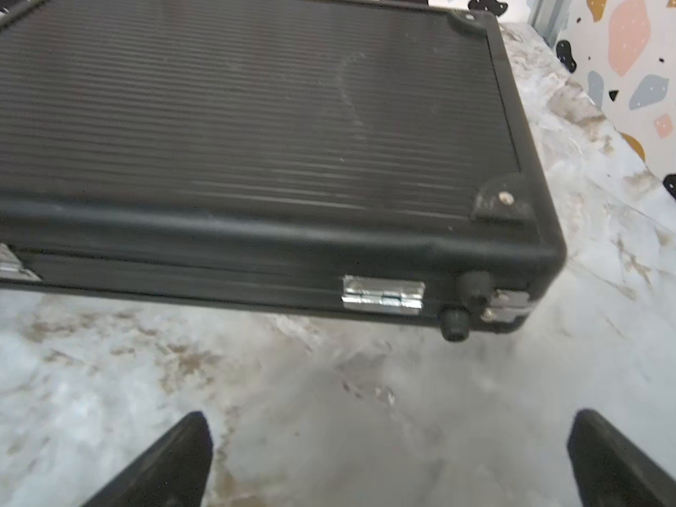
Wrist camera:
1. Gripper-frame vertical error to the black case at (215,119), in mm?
51 mm up
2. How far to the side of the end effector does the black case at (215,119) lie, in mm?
81 mm left
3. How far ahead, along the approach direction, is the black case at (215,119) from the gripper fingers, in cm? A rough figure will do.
10 cm
